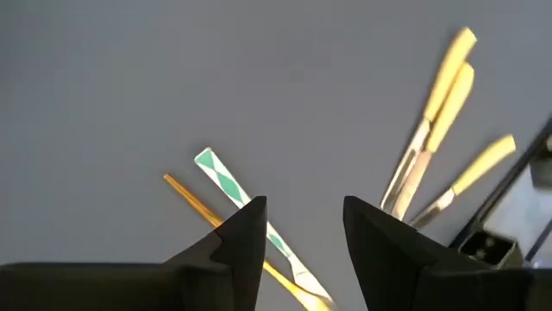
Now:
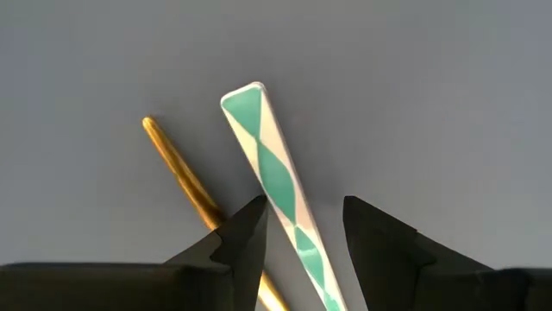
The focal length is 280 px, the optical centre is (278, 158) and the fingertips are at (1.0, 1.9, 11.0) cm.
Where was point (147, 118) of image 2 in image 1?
[166, 175]
